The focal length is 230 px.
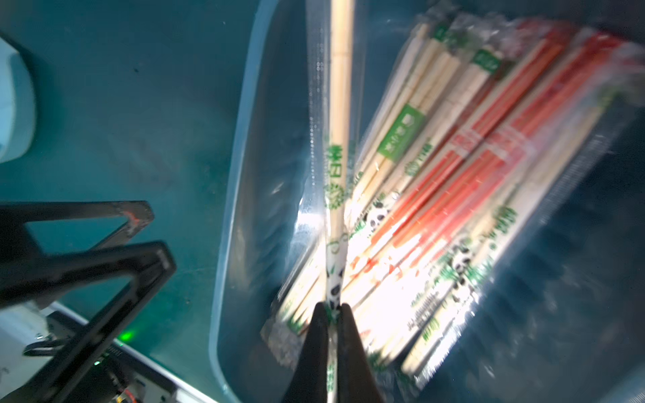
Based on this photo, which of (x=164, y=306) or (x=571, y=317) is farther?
(x=164, y=306)

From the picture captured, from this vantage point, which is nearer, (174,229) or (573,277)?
(573,277)

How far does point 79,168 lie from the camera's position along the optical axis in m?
0.213

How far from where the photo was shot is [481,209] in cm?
11.5

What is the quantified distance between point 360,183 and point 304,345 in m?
0.080

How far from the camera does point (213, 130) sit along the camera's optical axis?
0.544 ft

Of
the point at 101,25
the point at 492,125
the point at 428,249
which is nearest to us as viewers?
the point at 492,125

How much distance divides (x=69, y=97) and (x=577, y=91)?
337 mm

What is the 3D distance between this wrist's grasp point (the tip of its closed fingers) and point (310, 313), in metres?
0.076

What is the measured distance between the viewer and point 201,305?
0.224 metres

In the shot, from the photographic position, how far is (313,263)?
0.155 m

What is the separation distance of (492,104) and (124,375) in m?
0.448

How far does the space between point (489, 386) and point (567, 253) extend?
0.279 feet

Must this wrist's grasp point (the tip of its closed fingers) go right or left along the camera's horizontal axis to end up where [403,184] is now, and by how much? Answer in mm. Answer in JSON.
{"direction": "right", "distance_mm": 44}

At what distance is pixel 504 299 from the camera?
0.134 metres

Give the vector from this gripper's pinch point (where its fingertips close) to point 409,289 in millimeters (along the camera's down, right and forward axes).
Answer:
(4, 54, 45)

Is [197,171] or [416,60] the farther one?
[197,171]

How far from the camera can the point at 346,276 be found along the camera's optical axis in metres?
0.148

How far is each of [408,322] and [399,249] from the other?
53 mm

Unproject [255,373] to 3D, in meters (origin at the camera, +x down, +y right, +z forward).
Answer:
(0.110, -0.043, 0.149)

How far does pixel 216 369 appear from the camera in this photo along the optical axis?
0.133m

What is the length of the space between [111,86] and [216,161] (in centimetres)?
10.3

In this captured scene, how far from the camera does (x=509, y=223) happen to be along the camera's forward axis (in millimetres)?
114

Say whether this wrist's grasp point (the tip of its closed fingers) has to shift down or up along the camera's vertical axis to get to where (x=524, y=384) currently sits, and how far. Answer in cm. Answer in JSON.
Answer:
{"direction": "down", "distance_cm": 4.1}

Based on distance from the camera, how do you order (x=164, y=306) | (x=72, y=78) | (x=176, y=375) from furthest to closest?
(x=176, y=375)
(x=164, y=306)
(x=72, y=78)

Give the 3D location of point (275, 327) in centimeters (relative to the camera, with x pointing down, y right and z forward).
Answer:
(9.4, -3.4, 17.0)

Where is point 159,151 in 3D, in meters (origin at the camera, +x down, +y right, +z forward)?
(-0.033, -0.131, 0.183)
